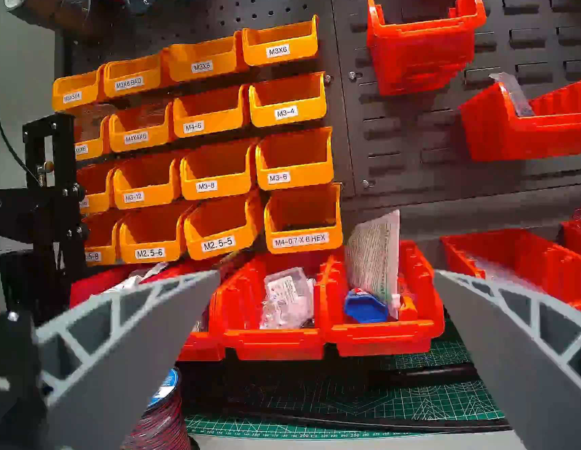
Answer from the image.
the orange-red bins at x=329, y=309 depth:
290 mm
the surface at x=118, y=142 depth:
429 mm
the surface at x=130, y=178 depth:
465 mm
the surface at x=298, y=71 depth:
443 mm
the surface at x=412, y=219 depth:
440 mm
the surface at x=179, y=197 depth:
446 mm
